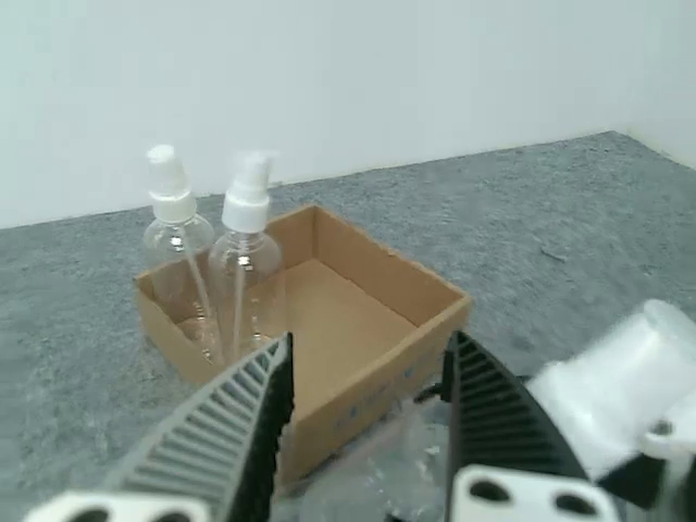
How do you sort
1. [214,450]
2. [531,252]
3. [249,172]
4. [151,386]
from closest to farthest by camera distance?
[214,450]
[249,172]
[151,386]
[531,252]

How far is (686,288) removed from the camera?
52.9 centimetres

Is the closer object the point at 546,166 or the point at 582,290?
the point at 582,290

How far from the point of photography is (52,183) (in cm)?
54.0

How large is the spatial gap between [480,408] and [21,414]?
1.253ft

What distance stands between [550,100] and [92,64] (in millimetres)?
624

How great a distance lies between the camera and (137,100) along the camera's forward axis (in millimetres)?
527

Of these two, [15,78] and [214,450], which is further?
[15,78]

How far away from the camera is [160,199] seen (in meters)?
0.310

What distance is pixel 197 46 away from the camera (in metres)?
0.518

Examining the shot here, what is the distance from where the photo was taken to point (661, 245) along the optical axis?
58.4 centimetres

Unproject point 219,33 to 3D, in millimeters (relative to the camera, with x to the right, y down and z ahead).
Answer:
(-135, -244, 520)

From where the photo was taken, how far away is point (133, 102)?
0.527 metres

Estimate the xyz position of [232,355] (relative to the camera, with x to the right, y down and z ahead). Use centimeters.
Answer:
(-8.8, 6.9, 37.6)

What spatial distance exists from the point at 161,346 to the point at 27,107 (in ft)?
0.939

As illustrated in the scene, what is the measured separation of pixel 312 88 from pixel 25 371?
42.3cm

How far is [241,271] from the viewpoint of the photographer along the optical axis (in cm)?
32.4

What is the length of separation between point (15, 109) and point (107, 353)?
271 mm

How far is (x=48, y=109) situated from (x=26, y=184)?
89 mm

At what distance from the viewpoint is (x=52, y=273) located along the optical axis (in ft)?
1.610

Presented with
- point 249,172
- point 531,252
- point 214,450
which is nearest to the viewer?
point 214,450

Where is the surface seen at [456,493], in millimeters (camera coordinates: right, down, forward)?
(16, 34, 72)

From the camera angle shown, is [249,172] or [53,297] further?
[53,297]
